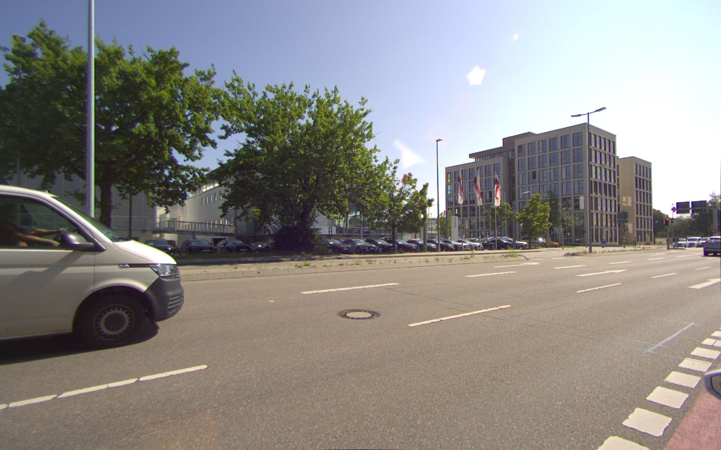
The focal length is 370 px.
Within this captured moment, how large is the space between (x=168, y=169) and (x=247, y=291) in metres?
16.4

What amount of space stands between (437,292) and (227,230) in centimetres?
4172

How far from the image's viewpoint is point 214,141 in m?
21.6

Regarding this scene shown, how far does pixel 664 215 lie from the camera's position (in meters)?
38.4

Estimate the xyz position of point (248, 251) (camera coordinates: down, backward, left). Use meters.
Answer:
(1.53, -24.50, 7.60)

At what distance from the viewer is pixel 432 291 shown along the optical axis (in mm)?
8745

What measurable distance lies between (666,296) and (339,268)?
29.3ft

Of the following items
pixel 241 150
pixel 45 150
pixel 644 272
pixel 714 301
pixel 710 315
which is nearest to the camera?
pixel 710 315

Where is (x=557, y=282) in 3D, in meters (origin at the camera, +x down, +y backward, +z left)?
(1.48, -10.42, -5.49)

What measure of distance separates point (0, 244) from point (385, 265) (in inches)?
438

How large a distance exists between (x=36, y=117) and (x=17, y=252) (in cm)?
1546

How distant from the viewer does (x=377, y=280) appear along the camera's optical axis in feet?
34.0

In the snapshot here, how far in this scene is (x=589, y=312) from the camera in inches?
266

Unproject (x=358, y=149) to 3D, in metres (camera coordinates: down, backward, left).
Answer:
(-4.81, -23.70, 0.29)

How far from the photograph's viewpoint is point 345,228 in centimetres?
5205

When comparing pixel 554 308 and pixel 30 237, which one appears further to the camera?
pixel 554 308

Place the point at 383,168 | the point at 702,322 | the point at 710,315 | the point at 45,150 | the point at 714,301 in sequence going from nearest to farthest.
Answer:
the point at 702,322, the point at 710,315, the point at 714,301, the point at 45,150, the point at 383,168

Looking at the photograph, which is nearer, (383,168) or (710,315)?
(710,315)

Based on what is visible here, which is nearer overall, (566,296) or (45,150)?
(566,296)

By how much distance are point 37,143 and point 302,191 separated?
14.1 meters

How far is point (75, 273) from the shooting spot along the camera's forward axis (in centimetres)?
442

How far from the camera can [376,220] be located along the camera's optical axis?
3547 centimetres

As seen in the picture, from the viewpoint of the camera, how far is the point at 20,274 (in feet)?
13.3
